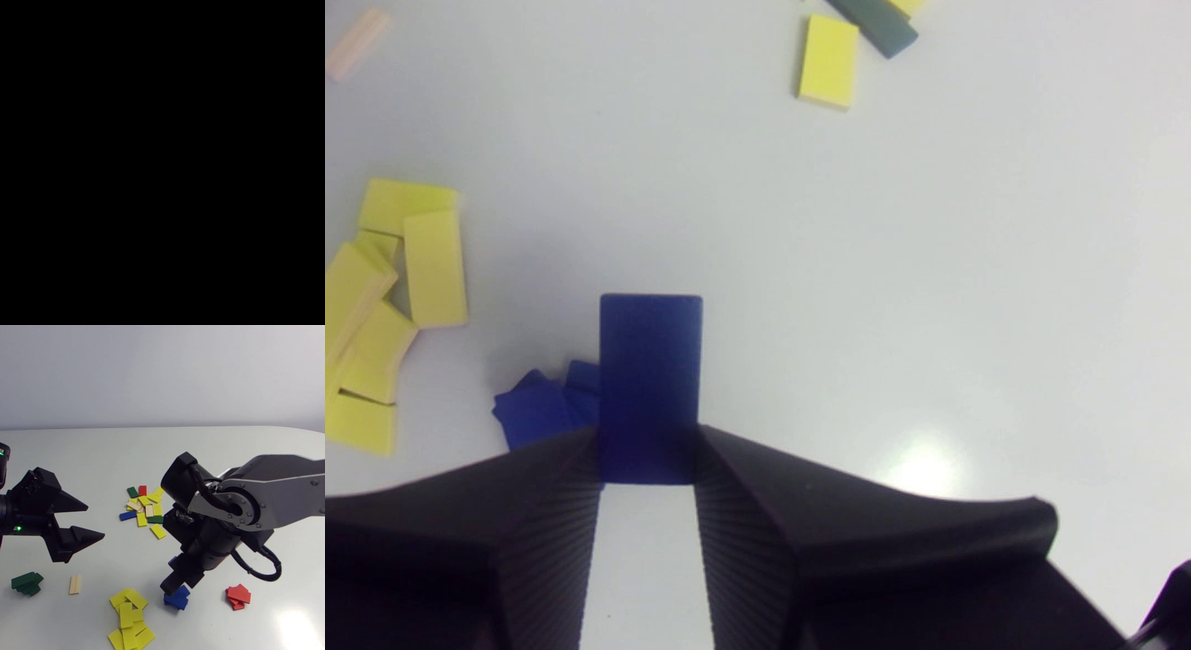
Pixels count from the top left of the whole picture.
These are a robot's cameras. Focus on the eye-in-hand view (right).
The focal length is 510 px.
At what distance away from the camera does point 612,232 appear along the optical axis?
0.171 m

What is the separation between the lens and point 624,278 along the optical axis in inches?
6.73

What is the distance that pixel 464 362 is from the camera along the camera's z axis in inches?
6.30

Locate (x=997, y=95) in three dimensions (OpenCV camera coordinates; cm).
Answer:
(11.8, -10.3, 20.1)

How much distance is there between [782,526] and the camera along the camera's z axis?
0.209 feet

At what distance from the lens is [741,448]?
0.106m

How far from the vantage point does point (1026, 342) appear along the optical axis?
0.197 m

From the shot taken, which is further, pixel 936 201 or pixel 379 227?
pixel 936 201

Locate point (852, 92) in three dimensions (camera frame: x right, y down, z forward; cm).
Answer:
(4.2, -9.2, 18.8)

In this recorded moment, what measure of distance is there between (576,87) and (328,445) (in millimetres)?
181

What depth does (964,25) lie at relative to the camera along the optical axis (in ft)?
0.660

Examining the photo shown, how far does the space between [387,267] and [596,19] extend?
5.10 inches

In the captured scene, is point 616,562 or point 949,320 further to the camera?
point 949,320

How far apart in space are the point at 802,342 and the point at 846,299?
2.2cm

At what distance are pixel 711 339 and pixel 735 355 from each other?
1.0 cm

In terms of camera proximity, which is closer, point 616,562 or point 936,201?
point 616,562

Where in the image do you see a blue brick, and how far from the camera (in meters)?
(651, 369), 0.122 meters

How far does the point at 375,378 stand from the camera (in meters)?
0.147
